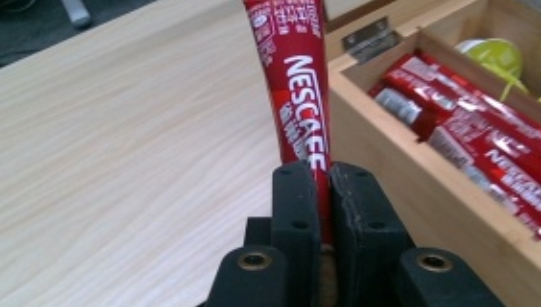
- Who's farther from the camera here, the spot at pixel (329, 39) or the spot at pixel (231, 141)?
= spot at pixel (231, 141)
- Depth estimate for the spot at pixel (340, 104), please. (in inches)
= 9.6
- depth from camera for the spot at pixel (47, 261)
(in inches)
= 10.8
- Find the depth of the spot at pixel (104, 160). (in inches)
= 12.9
- The spot at pixel (39, 292) closer than the spot at pixel (14, 173)? (yes/no)
= yes
- How far do you reckon the spot at pixel (47, 261) is from the spot at pixel (329, 39) in inches?
= 9.1
